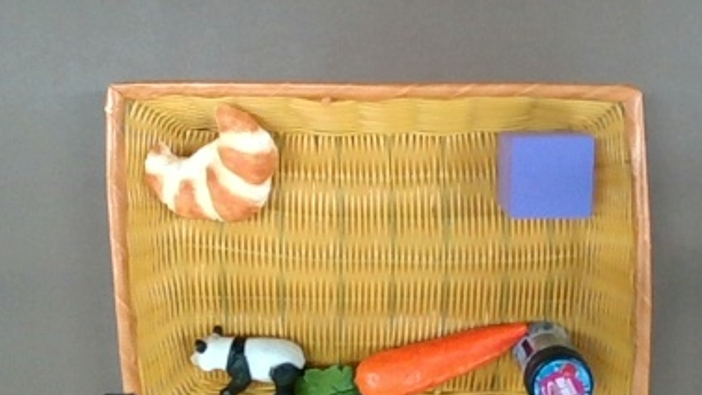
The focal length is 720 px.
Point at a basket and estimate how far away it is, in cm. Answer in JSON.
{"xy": [380, 245], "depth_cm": 59.8}
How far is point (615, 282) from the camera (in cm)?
55.8
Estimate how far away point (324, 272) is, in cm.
60.0
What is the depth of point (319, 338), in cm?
60.4
